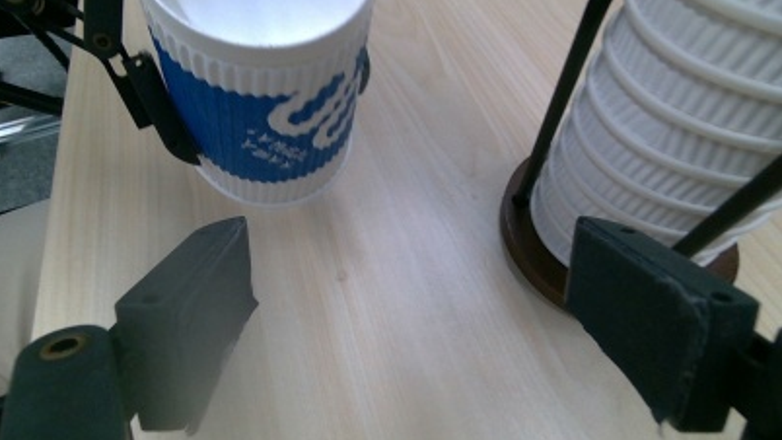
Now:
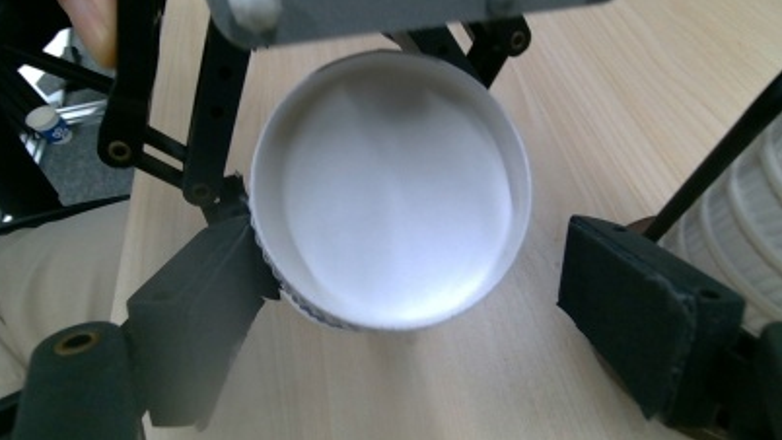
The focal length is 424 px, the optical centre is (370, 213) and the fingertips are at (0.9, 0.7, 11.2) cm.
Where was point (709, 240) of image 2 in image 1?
[584, 143]
